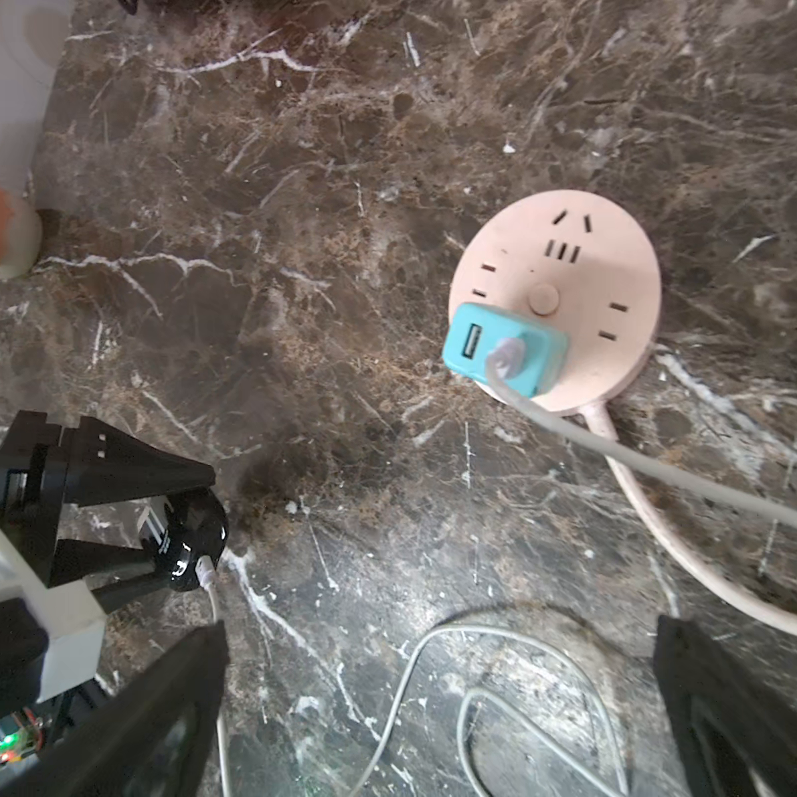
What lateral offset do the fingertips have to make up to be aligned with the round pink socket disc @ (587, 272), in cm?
Right by 6.5 cm
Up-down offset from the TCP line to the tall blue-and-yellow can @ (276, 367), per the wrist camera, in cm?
Tall blue-and-yellow can not found
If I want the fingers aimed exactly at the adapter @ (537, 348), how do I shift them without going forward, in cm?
Right by 3.3 cm, then up by 2.9 cm
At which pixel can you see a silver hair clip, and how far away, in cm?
Silver hair clip not found
